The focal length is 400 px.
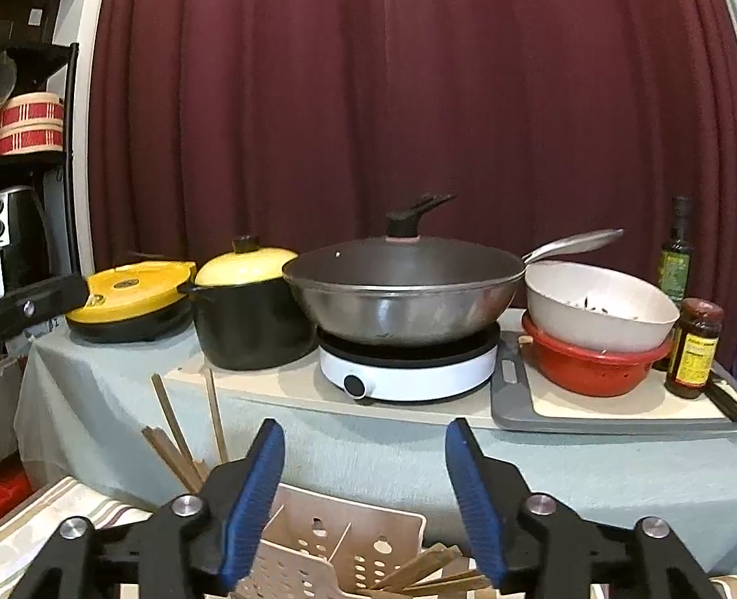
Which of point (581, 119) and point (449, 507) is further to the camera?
point (581, 119)

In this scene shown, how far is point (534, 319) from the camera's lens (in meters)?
0.478

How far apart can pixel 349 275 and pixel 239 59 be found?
81.6 cm

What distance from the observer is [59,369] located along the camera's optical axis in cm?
61.0

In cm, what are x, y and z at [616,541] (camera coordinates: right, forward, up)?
(5.6, 6.5, -5.3)

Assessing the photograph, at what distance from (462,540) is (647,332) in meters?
0.317

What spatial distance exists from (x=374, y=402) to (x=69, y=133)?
1110 mm

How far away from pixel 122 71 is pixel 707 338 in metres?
1.498

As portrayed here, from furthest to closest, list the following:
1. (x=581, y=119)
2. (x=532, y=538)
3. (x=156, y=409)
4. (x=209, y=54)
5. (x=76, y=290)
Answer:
1. (x=209, y=54)
2. (x=581, y=119)
3. (x=156, y=409)
4. (x=76, y=290)
5. (x=532, y=538)

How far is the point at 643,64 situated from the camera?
0.605 metres

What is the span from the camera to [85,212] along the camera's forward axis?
96.5 centimetres

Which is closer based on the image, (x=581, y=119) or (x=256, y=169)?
(x=581, y=119)

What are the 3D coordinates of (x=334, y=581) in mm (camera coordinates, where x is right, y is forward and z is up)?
(-24, 231, -197)

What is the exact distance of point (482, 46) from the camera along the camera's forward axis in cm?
70.1

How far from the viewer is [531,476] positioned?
1.239 ft

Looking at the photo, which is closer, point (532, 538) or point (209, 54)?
point (532, 538)

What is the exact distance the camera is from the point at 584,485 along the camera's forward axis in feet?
1.153

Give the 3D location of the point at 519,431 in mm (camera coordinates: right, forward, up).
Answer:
(180, 431, -153)

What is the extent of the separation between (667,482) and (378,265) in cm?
42.7

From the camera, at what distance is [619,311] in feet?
1.775

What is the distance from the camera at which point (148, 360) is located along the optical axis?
62.8 centimetres

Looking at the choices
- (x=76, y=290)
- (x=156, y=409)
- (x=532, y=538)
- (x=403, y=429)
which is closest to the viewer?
(x=532, y=538)
